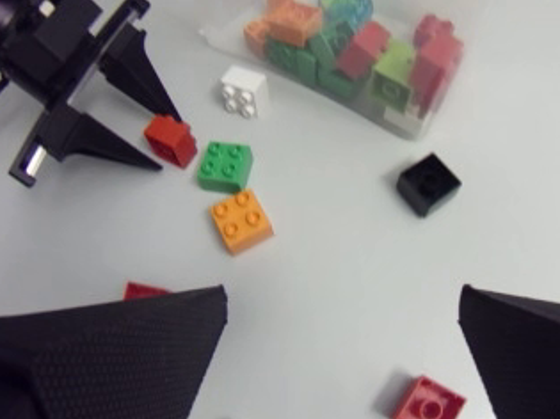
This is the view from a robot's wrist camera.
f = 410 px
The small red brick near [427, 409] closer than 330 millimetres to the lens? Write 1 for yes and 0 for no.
1
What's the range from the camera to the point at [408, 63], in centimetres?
22.8 centimetres.
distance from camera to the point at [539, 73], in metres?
0.321 metres.
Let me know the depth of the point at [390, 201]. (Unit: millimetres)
277 millimetres.
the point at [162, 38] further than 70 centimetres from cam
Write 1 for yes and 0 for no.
0
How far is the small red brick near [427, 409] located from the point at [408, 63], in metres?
0.209 metres.
